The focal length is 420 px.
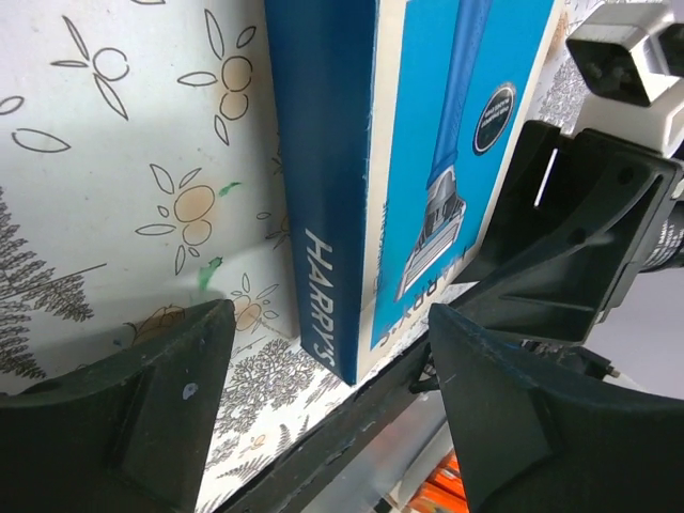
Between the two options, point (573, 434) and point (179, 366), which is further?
point (179, 366)

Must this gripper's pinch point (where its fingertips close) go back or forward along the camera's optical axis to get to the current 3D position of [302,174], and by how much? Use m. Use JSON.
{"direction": "back", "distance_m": 0.022}

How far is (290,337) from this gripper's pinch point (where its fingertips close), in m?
0.056

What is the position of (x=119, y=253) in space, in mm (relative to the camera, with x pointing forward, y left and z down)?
(108, 56, -2)

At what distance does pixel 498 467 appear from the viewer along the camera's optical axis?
0.088 m

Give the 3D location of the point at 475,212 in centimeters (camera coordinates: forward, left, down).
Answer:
(19.4, -6.5, -2.2)

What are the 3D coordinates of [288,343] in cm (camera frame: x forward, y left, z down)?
(20.1, 2.2, 4.0)

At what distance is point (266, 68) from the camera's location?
0.371 ft

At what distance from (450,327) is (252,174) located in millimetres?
75

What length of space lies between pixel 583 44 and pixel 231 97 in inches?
7.46

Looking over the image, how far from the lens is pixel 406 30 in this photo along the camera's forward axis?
0.304 feet

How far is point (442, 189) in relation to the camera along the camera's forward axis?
15.4 centimetres

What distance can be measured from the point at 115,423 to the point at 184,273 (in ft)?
0.205

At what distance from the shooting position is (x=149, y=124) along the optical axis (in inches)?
3.82

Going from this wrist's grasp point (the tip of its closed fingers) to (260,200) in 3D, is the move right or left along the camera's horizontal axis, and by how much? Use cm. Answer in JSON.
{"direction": "left", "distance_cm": 2.3}

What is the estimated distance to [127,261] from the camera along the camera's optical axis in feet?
0.365

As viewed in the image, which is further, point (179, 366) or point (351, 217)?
point (351, 217)

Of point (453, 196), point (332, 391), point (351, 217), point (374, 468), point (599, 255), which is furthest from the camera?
point (374, 468)

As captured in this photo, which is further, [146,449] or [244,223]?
[244,223]

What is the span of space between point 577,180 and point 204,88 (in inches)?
8.16

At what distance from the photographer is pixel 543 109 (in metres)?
0.315

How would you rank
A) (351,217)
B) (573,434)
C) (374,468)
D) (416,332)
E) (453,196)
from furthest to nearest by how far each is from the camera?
(374,468) > (416,332) > (453,196) > (351,217) > (573,434)

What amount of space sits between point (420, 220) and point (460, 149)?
0.094 ft

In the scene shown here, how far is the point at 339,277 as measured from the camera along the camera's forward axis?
5.65 inches

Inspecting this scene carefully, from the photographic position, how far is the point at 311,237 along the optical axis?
0.470 ft

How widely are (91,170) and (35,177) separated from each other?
1.1 cm

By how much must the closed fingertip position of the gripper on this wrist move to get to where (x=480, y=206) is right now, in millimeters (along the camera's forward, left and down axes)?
(47, -70, -43)
